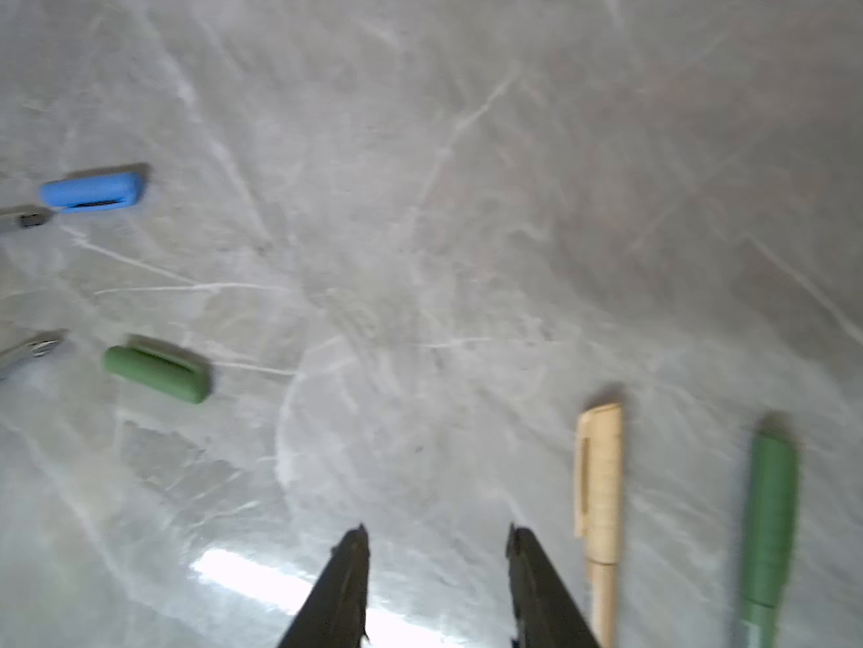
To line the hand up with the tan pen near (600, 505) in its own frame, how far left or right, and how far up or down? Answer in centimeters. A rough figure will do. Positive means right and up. [7, -6]
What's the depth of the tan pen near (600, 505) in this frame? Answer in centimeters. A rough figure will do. 18
